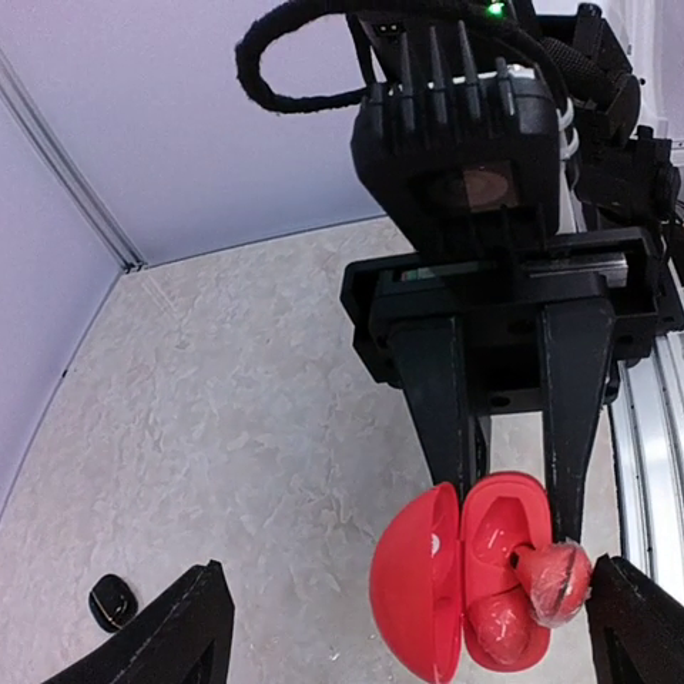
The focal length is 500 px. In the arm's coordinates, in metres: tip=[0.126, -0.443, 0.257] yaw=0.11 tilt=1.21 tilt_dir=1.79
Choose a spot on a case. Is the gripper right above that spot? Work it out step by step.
Case: at (435, 599)
Spot straight below the gripper: (406, 592)
Offset right in the picture ≈ 0.006 m
Offset up in the picture ≈ -0.002 m
Picture right, in the arm's axes = (cos(yaw), sin(yaw)) = (cos(0.11), sin(0.11)) = (0.994, 0.110)
Picture up, in the arm's axes = (-sin(yaw), cos(yaw)) = (-0.110, 0.994)
Move = offset right * picture right + offset up * picture up = 0.006 * (0.994, 0.110) + (-0.002) * (-0.110, 0.994) = (0.006, -0.001) m
New position = tip + move = (0.126, -0.443) + (0.006, -0.001) = (0.132, -0.444) m
Length of the move = sqrt(0.006^2 + (-0.001)^2) = 0.006 m
Lined up (within 0.02 m)? 0.006 < 0.02, so yes
